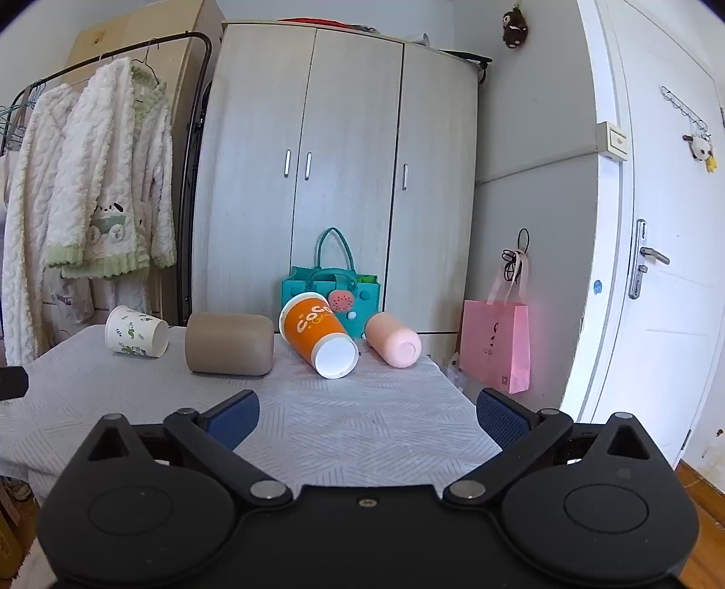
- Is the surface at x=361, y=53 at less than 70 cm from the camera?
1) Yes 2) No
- 2
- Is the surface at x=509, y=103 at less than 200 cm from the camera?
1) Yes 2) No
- 1
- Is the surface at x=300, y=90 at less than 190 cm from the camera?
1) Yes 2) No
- 1
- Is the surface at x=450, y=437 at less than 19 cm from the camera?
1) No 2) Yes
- 1
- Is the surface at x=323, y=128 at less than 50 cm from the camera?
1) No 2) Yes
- 1
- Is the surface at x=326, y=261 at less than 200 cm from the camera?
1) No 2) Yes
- 2
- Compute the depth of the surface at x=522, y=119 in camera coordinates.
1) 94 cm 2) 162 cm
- 1
